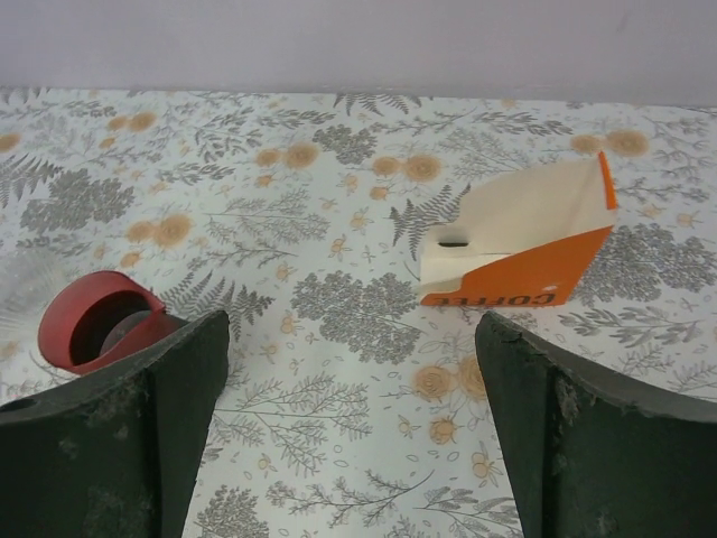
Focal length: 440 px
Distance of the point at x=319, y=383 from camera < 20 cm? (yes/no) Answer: no
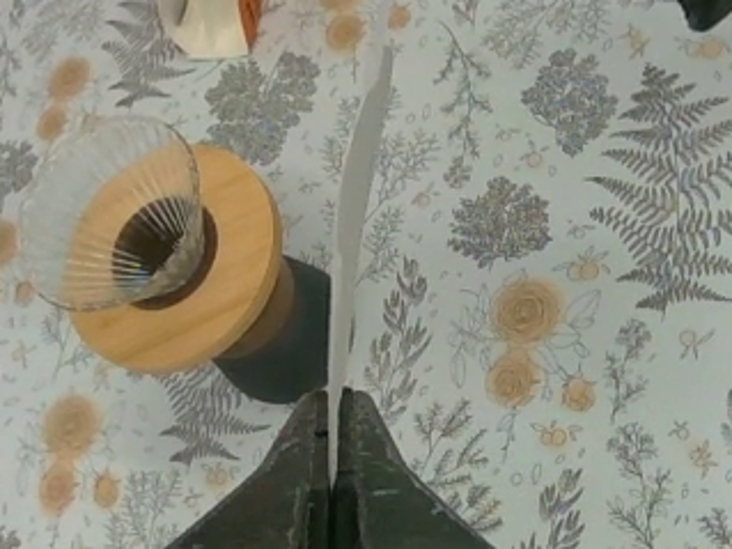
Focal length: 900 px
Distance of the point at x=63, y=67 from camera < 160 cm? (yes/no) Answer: yes
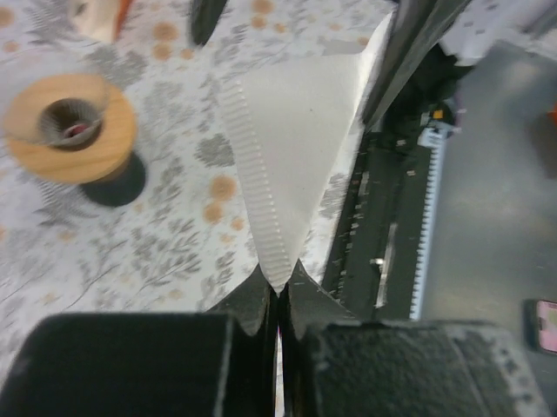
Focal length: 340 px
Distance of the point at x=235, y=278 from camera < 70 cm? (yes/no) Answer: yes
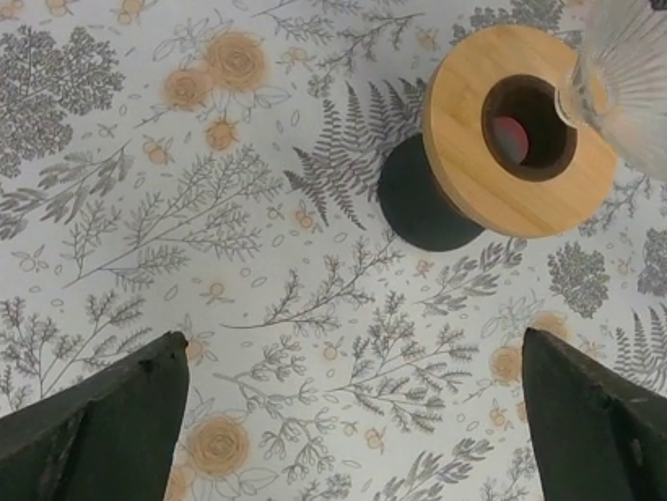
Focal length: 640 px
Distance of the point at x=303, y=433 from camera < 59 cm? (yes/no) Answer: yes
